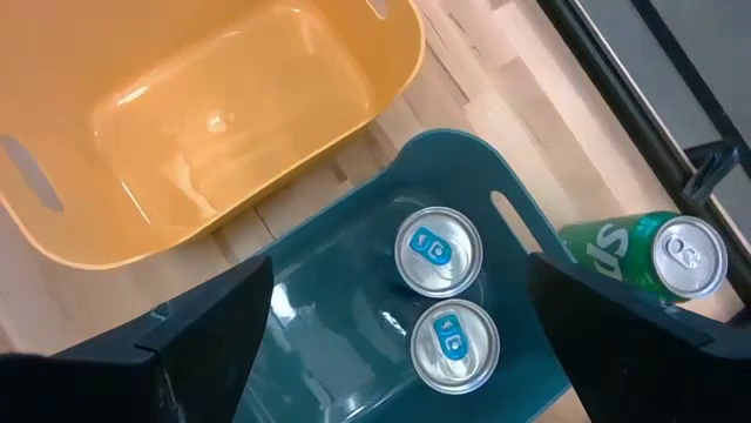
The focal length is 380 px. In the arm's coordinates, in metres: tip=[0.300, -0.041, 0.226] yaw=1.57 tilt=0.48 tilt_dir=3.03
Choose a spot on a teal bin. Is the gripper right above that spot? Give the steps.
Teal bin: pixel (351, 235)
Where the gripper would land: (368, 260)
Error right in the image ≈ -0.016 m
Error up in the image ≈ 0.022 m
Image right, in the arm's axes = (cos(yaw), sin(yaw)) = (cos(1.57), sin(1.57)) = (0.001, 1.000)
Image up, in the arm's axes = (-sin(yaw), cos(yaw)) = (-1.000, 0.001)
Move = error right × image right + error up × image up = -0.016 × (0.001, 1.000) + 0.022 × (-1.000, 0.001) = (-0.022, -0.016) m
Goal = tip + move = (0.300, -0.041) + (-0.022, -0.016) = (0.278, -0.057) m
Distance to move = √((-0.022)² + (-0.016)²) = 0.027 m
Lined up (within 0.02 m)? 0.027 ≥ 0.02, so no
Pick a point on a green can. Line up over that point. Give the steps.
Green can: pixel (657, 254)
Where the gripper would land: (368, 260)
Error right in the image ≈ 0.185 m
Error up in the image ≈ 0.006 m
Image right, in the arm's axes = (cos(yaw), sin(yaw)) = (cos(1.57), sin(1.57)) = (0.001, 1.000)
Image up, in the arm's axes = (-sin(yaw), cos(yaw)) = (-1.000, 0.001)
Move = error right × image right + error up × image up = 0.185 × (0.001, 1.000) + 0.006 × (-1.000, 0.001) = (-0.006, 0.185) m
Goal = tip + move = (0.300, -0.041) + (-0.006, 0.185) = (0.294, 0.144) m
Distance to move = √((-0.006)² + 0.185²) = 0.185 m
Lined up before the move (within 0.02 m)? 0.185 ≥ 0.02, so no
